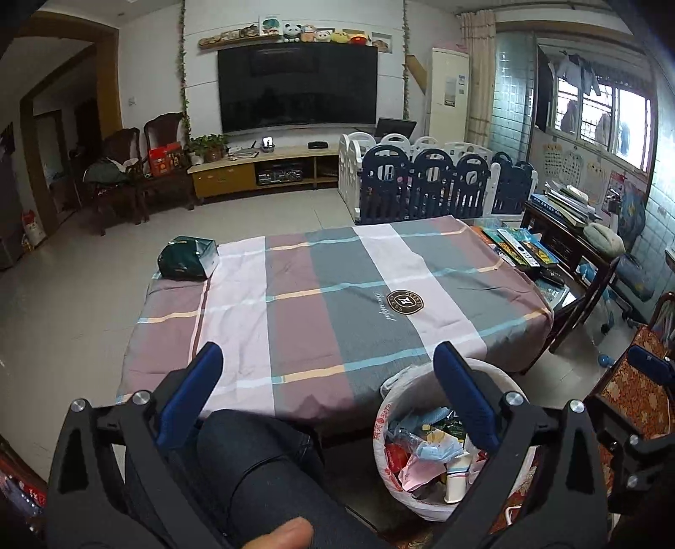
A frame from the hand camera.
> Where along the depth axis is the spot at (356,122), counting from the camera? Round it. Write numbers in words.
two hundred fifty-three centimetres
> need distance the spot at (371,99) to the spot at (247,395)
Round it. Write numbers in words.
two hundred ninety-eight centimetres
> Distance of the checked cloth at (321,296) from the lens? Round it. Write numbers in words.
fifty-seven centimetres
